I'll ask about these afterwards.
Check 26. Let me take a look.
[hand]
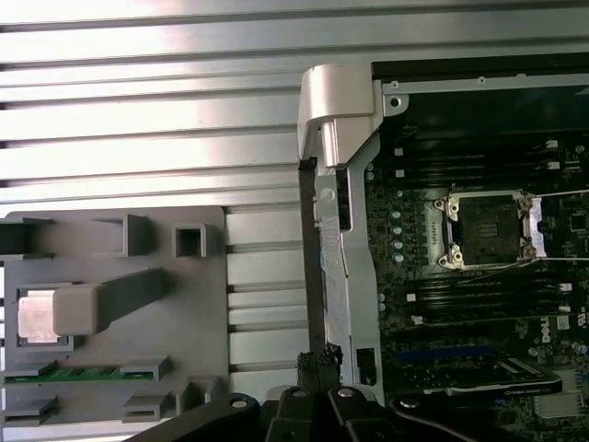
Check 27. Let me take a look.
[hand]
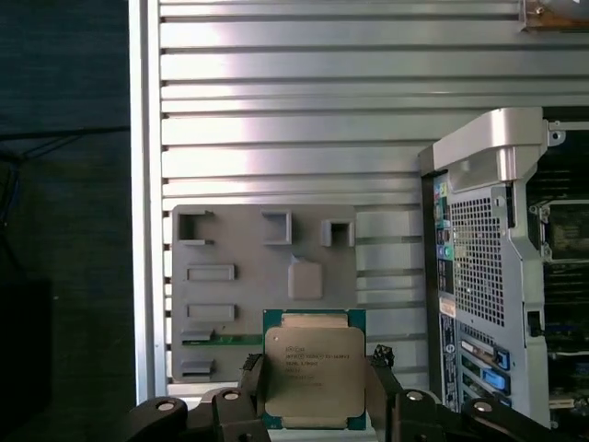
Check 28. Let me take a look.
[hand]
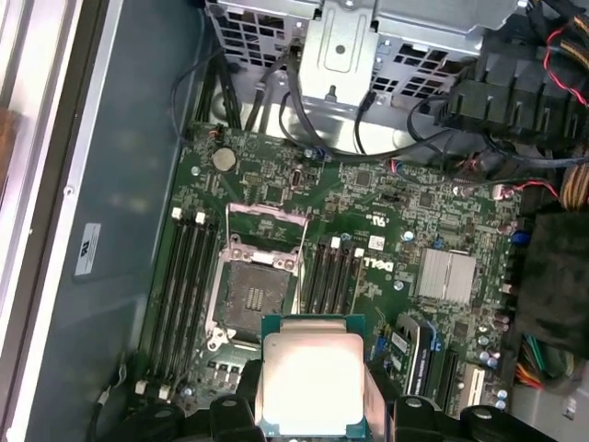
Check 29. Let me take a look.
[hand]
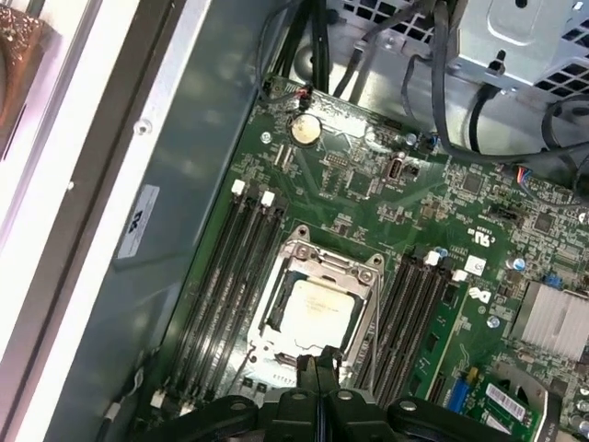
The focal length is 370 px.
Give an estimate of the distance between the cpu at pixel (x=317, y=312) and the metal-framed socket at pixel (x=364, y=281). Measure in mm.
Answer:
38 mm
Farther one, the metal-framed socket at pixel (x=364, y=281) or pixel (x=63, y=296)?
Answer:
The metal-framed socket at pixel (x=364, y=281)
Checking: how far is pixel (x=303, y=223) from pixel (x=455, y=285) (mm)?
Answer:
108 mm
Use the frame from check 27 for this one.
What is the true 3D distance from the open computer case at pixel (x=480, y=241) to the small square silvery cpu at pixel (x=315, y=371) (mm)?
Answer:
250 mm
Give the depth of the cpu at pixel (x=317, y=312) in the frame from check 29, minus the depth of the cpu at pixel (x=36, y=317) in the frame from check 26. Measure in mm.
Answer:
-96 mm
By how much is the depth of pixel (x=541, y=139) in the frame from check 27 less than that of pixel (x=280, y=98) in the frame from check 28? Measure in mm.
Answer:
61 mm
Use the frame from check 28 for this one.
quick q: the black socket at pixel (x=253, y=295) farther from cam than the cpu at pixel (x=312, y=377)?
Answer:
Yes
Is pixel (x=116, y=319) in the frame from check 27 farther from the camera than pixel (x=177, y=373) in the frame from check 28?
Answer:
Yes
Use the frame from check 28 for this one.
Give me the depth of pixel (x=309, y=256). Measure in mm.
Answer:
320 mm
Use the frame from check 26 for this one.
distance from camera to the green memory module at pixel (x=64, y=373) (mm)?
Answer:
341 mm
